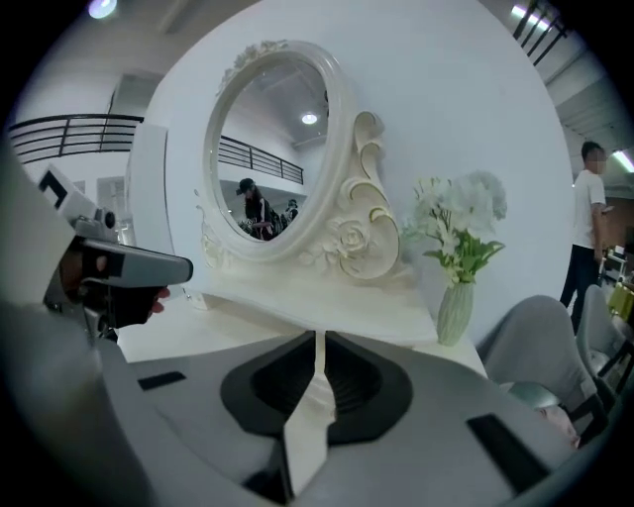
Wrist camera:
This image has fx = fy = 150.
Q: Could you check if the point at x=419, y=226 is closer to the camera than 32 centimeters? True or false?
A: true
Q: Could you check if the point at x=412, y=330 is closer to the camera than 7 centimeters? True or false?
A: false
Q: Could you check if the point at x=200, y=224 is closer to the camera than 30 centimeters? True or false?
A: false
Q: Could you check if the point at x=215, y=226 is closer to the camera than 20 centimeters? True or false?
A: false
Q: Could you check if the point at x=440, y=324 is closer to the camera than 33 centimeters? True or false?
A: true
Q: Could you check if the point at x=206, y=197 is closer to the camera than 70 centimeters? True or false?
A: true
